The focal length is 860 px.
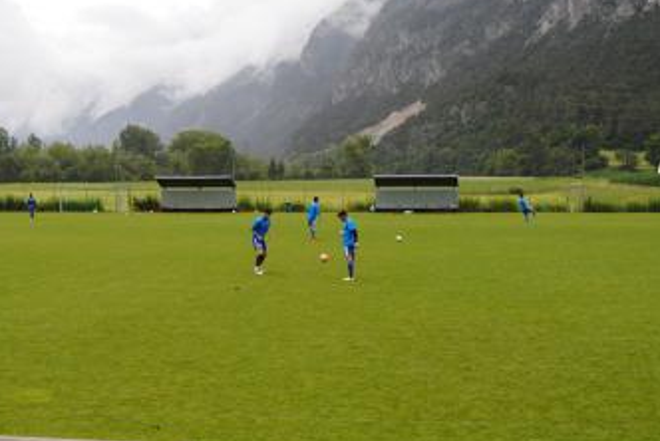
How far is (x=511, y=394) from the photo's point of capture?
31.4 feet

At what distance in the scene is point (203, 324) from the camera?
44.9ft

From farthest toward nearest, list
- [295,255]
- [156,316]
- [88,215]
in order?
[88,215] → [295,255] → [156,316]

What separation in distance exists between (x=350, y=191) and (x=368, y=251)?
40.1 meters

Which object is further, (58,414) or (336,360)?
(336,360)

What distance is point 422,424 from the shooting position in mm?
8415

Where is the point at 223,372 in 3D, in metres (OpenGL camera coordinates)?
(-1.30, -1.85, -10.45)

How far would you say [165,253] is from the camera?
26.0 m

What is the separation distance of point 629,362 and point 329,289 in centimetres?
780

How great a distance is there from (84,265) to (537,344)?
14.0 metres

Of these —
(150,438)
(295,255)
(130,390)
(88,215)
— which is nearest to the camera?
(150,438)

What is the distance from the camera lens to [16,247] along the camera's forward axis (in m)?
28.2

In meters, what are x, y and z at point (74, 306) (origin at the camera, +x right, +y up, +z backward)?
(-4.64, -1.57, -15.49)

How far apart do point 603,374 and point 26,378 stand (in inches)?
271

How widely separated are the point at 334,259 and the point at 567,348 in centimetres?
1272

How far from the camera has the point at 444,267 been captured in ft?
72.3

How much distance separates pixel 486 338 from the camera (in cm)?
1266

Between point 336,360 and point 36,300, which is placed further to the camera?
point 36,300

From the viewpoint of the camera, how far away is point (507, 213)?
52868mm

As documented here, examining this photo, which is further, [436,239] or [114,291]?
[436,239]

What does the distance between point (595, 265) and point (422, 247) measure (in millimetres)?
6858

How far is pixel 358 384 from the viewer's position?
995 centimetres

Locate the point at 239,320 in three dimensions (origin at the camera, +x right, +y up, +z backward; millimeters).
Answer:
(-1479, -1636, -14032)
